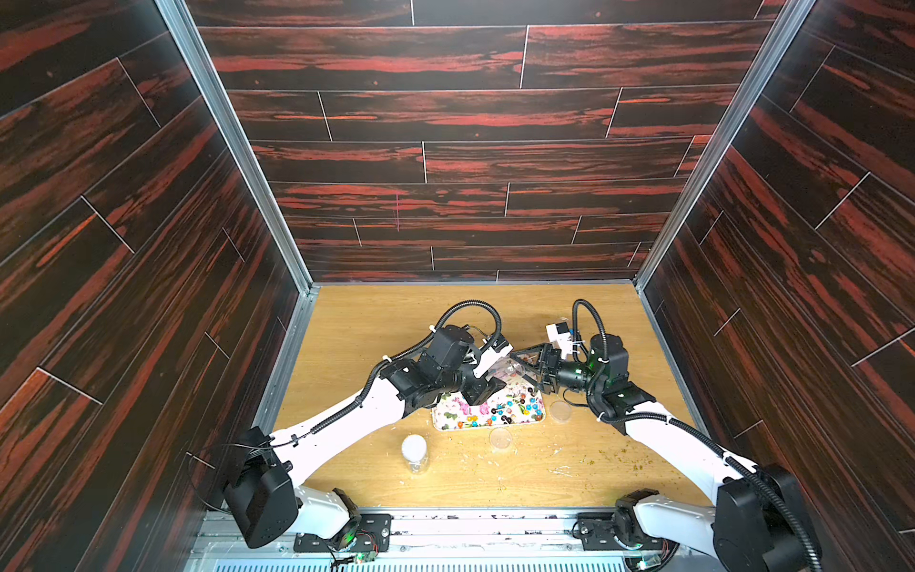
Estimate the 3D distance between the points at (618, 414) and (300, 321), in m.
0.981
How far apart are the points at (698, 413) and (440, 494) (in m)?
0.745
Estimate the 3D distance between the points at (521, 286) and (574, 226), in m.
0.266
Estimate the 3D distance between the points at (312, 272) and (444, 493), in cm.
84.6
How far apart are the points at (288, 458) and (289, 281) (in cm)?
89.9
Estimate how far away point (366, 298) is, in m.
1.198
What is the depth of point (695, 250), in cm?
97.1
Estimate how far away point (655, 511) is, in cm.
60.1
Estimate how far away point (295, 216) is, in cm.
103.7
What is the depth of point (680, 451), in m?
0.501
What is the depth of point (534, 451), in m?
0.868
